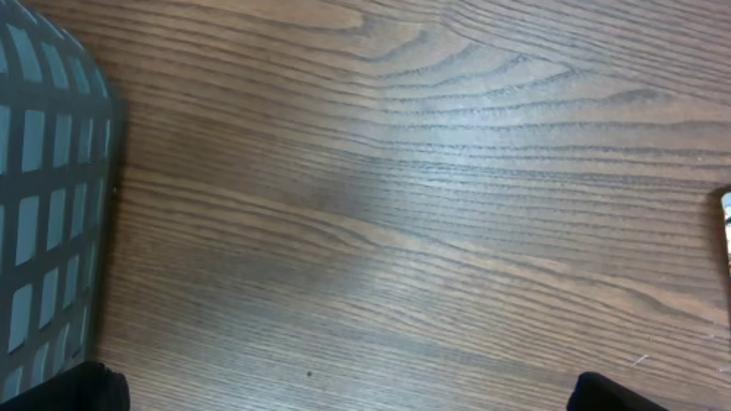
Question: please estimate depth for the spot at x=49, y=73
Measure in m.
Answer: about 0.180 m

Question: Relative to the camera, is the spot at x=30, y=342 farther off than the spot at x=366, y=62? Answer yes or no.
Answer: no

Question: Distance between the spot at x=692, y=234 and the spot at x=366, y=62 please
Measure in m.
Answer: about 0.238 m

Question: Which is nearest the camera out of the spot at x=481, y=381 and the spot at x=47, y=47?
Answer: the spot at x=47, y=47

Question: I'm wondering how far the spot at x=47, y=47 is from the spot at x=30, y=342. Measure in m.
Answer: about 0.123 m

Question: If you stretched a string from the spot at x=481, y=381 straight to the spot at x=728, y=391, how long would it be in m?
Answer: about 0.174 m

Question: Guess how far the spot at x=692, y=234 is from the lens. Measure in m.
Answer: about 0.317 m

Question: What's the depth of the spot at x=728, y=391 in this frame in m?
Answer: about 0.334 m

